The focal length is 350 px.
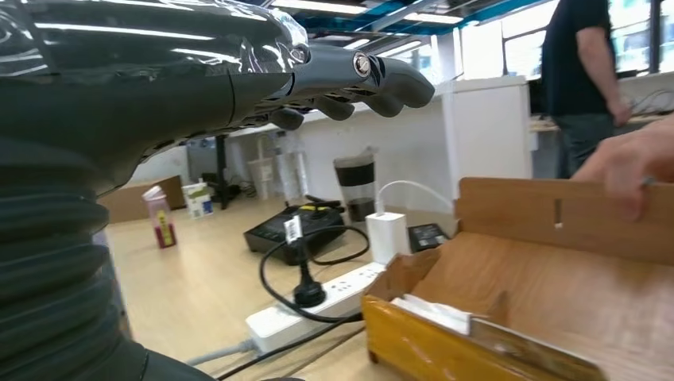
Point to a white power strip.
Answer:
(318,305)

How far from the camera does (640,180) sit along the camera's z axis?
250 millimetres

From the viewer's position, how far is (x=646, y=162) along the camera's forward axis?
0.248m

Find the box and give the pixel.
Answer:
[556,278]

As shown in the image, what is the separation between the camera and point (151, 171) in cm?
147.1

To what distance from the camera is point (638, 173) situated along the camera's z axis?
9.84 inches
